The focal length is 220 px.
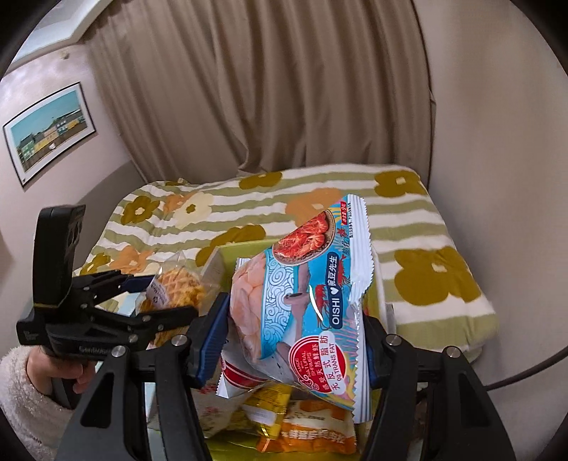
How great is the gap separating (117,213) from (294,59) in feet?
4.831

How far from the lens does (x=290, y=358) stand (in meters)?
0.089

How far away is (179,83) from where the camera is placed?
1021mm

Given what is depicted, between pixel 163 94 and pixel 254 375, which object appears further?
pixel 163 94

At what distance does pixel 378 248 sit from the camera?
62.9cm

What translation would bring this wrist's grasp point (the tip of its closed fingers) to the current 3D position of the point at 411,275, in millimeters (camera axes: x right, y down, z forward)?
(334, 52, 363)

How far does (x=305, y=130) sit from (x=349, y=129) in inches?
10.65

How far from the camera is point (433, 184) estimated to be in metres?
1.053

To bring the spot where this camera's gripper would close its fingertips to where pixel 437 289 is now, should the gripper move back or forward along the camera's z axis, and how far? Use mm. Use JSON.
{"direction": "forward", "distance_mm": 294}

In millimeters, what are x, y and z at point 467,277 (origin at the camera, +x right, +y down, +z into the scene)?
(478, 93, 411)

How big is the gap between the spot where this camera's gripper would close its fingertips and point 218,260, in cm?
22.9

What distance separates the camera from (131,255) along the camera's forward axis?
93.0cm

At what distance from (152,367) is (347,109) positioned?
4.354 ft

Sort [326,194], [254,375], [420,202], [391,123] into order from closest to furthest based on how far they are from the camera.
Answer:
[254,375], [420,202], [326,194], [391,123]

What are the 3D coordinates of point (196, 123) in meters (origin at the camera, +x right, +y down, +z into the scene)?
(-0.580, -0.792, 1.218)

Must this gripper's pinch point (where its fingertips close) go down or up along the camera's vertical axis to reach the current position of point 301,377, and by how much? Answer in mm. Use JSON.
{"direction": "down", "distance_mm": 25}

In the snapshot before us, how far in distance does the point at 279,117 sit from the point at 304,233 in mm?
1263

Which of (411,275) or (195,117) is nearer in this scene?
(411,275)

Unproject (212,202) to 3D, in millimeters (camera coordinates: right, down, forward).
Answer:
(-385, -214, 1128)

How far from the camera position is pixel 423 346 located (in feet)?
1.174

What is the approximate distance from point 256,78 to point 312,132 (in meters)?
0.475

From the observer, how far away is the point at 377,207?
2.553 ft

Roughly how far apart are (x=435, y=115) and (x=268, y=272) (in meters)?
1.321

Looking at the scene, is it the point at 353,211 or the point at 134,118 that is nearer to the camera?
the point at 353,211

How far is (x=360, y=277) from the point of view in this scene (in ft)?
0.300

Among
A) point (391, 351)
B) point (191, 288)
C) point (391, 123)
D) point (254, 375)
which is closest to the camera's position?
point (391, 351)

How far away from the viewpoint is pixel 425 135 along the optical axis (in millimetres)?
961
